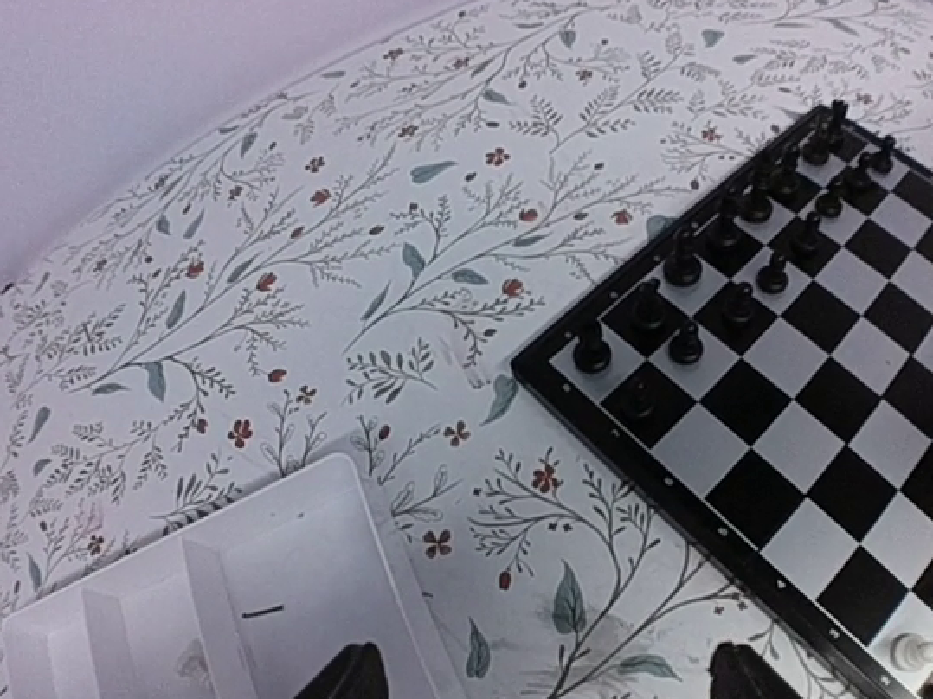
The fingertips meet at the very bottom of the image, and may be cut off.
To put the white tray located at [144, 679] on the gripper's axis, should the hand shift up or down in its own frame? In the gripper frame, the vertical direction toward the white tray located at [144, 679] is down.
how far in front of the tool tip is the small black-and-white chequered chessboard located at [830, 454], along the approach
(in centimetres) 13.8 centimetres more.
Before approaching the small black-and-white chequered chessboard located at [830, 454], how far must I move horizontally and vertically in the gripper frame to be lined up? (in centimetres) It's 12.4 centimetres right and 4.6 centimetres down in the gripper's frame.
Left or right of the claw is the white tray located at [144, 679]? Should be left.
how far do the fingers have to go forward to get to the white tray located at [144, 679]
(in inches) Estimated 3.2 inches.
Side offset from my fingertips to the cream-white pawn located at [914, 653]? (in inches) Maybe 5.8 inches right.
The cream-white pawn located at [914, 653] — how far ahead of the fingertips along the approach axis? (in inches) Roughly 2.4 inches.
